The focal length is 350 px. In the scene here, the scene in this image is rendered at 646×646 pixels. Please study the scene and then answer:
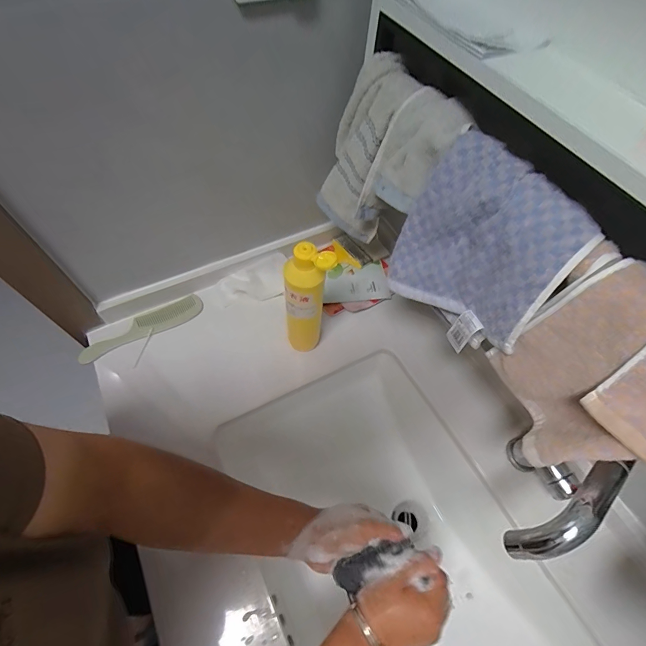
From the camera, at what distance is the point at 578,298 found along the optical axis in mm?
293

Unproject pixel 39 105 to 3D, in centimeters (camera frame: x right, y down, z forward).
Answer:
(-21.7, -16.6, 26.8)

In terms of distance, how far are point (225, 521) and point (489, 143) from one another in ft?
1.487

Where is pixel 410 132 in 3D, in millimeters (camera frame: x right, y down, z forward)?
(95, -206, 381)

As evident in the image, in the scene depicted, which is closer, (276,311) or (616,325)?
(616,325)

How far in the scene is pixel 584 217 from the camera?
0.297m

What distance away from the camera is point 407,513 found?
63.2cm

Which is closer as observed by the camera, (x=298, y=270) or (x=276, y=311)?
(x=298, y=270)

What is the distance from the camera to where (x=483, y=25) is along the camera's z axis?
0.384 metres

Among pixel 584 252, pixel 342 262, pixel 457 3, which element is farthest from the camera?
pixel 342 262

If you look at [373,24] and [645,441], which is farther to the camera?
[373,24]

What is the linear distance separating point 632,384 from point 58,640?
0.458m

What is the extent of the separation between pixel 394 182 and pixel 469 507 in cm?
54.0

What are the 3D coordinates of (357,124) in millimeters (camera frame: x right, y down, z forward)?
(44, -258, 457)

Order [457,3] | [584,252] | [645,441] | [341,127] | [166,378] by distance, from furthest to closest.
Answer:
[166,378], [341,127], [457,3], [584,252], [645,441]

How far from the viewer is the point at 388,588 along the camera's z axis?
0.362m

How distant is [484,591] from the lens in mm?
545

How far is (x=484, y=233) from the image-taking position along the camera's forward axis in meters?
0.345

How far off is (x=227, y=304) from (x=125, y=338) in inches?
6.96

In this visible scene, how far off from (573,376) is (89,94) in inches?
18.85

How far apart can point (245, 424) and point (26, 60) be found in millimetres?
503

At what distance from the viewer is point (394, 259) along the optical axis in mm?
435

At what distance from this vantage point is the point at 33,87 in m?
0.242
